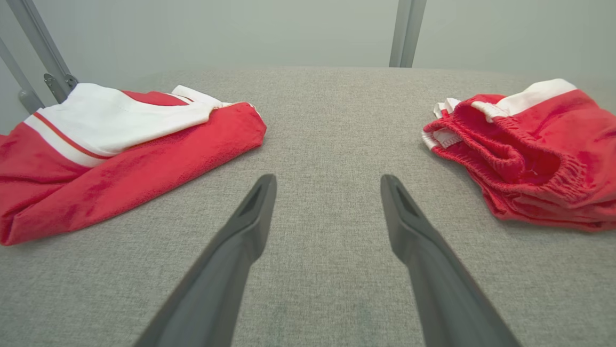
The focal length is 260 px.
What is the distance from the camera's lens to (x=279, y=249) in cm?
18.1

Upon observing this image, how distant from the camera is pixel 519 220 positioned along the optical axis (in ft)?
0.602

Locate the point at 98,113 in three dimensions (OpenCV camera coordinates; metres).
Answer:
(-0.187, -0.053, 0.234)

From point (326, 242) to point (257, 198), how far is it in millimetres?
104

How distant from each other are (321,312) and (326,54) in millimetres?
703

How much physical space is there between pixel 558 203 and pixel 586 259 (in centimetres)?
5.2

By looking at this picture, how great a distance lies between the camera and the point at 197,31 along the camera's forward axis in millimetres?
700

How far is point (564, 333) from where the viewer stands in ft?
0.452

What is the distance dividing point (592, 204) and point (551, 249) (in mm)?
39

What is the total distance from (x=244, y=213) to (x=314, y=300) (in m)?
0.100

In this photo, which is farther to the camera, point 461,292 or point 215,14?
point 215,14

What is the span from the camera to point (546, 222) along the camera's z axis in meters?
0.173

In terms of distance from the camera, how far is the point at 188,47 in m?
0.730

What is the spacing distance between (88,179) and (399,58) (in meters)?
0.751

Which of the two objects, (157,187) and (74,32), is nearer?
(157,187)

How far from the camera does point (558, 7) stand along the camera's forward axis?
597mm

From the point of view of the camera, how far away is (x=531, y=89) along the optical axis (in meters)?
0.215

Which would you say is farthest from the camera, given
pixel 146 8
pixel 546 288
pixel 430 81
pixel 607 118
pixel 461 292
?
pixel 146 8

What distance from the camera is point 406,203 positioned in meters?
0.087

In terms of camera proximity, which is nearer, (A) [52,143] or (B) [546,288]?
(B) [546,288]

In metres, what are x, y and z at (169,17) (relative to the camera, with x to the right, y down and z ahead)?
(-0.363, -0.411, 0.680)

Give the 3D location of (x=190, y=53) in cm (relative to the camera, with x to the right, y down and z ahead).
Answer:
(-33.2, -34.2, 74.0)

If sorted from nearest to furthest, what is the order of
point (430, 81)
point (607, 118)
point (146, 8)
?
point (607, 118), point (430, 81), point (146, 8)
